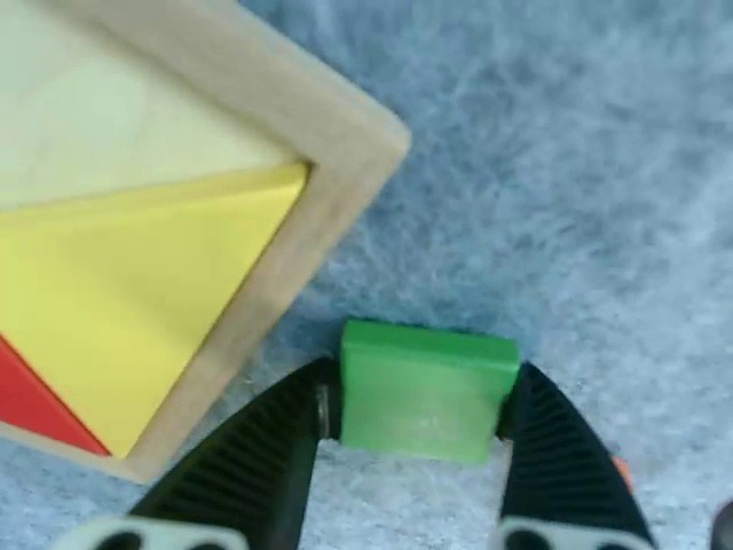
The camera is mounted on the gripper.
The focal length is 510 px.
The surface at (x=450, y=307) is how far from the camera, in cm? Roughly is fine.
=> About 10 cm from the camera.
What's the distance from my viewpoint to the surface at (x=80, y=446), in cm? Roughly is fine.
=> Somewhere near 13 cm.
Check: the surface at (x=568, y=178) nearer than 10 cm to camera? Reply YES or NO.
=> YES
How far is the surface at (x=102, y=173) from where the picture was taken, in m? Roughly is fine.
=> Roughly 0.09 m from the viewpoint.
